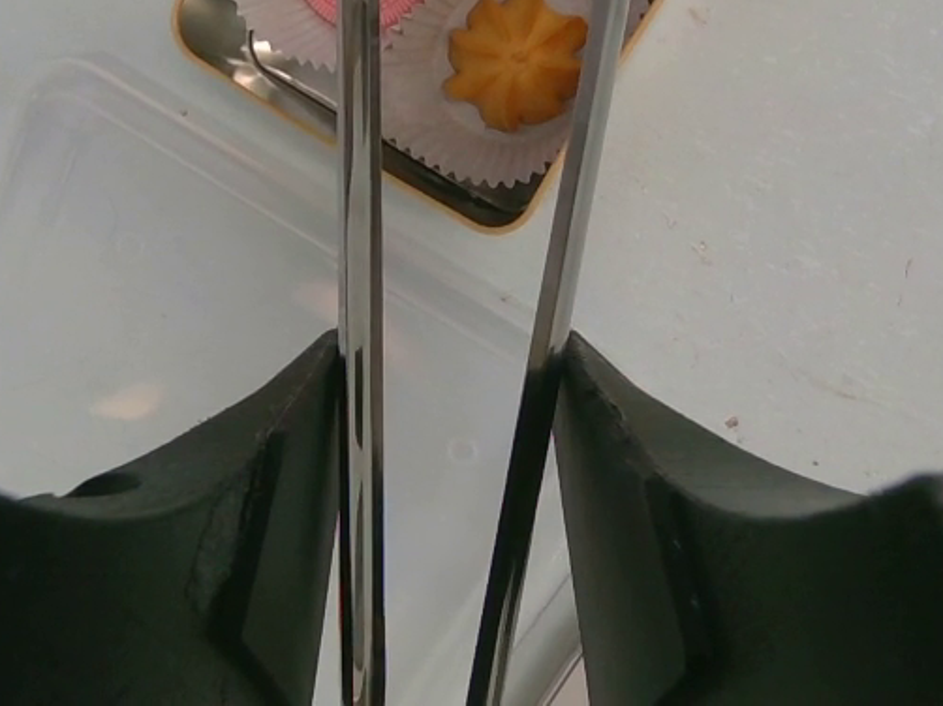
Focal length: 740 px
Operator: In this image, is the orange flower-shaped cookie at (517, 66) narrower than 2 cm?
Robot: no
